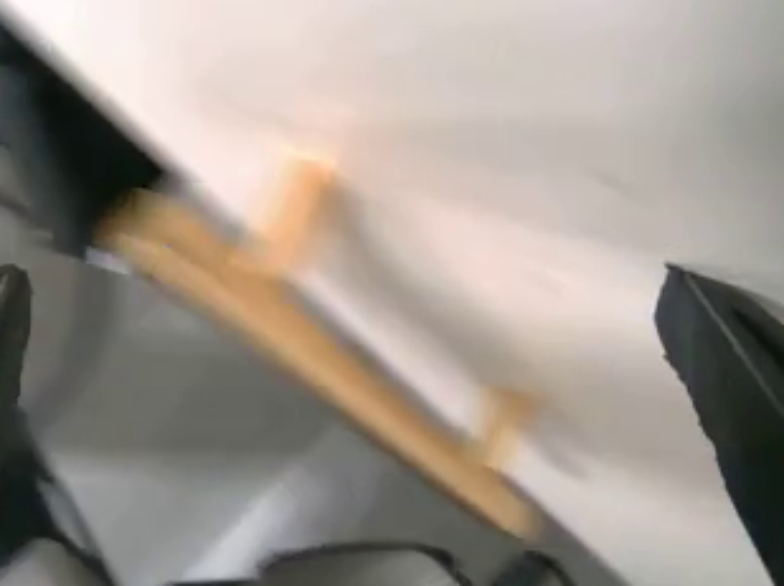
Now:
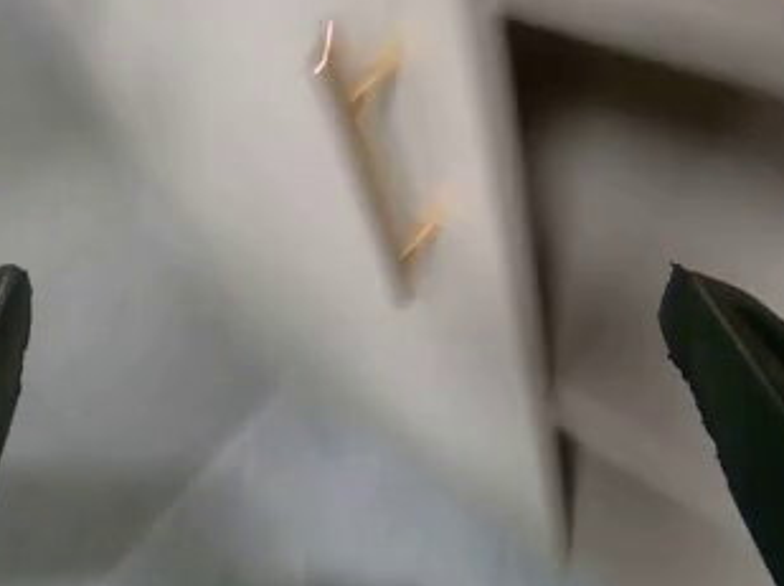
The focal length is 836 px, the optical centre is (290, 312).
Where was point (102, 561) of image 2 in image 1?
[298, 438]
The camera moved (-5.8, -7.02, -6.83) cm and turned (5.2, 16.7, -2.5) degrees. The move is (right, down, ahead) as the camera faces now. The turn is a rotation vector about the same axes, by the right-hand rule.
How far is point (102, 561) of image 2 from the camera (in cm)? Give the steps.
In image 1: (298, 438)
Lens distortion: small
Corrected for the turn = (298, 438) rotated by (-5.2, -16.7, 2.5) degrees = (38, 519)
Parallax in x = 38 - 102 = -64 px
Pixels from centre = 38 - 290 = -252 px
Depth = (focal length · move right - pixels from centre · move ahead) / parallax = (836 · (-5.8) - (-252) · (-6.83)) / (-64) = (-4848.8 - 1721.16) / (-64) = -6569.96 / (-64) = 102.7 cm
